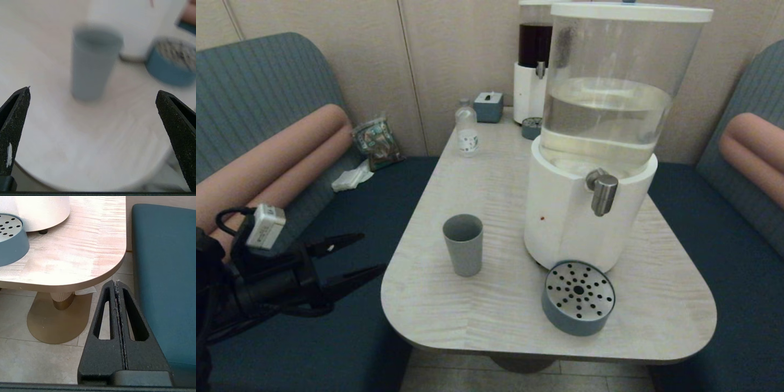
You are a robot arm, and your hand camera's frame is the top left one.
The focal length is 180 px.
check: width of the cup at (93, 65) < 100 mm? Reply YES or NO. YES
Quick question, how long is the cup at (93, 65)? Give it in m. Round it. 0.12 m
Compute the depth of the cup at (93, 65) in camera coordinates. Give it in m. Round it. 0.26 m
